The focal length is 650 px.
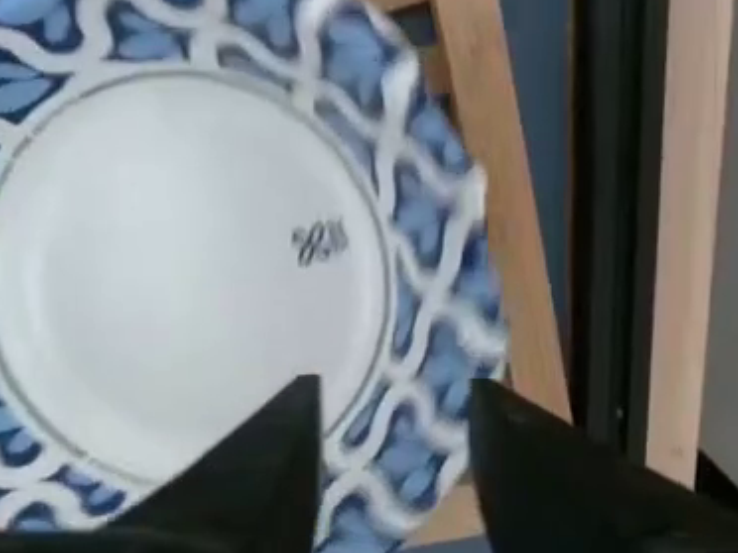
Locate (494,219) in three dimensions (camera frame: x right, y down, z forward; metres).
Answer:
(0.035, -0.016, 0.184)

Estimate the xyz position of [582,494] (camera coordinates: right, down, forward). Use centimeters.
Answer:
(2.2, 2.2, 6.6)

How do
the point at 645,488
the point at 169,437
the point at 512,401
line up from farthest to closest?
the point at 169,437, the point at 512,401, the point at 645,488

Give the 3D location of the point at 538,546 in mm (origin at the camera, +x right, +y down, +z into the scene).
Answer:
(20, 32, 76)

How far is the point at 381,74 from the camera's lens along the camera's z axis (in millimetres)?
127

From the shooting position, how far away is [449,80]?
18.1cm

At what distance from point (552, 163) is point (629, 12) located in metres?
0.043

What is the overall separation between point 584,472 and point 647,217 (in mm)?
130

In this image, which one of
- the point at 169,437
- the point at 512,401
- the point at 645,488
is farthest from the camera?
the point at 169,437

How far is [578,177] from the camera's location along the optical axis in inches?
7.30

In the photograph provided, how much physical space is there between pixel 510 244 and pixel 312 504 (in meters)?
0.114

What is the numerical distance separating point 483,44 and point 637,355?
0.101 m

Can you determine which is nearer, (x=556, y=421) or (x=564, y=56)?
(x=556, y=421)

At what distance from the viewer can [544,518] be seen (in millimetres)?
73

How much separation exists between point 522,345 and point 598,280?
2.9 cm

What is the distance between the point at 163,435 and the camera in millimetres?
167

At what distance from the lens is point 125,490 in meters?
0.164

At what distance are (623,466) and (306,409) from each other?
0.042m

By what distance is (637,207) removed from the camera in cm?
18.2

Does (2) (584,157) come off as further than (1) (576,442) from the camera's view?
Yes

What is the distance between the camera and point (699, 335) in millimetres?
189

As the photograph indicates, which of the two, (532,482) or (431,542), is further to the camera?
(431,542)

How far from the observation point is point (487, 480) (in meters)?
0.093
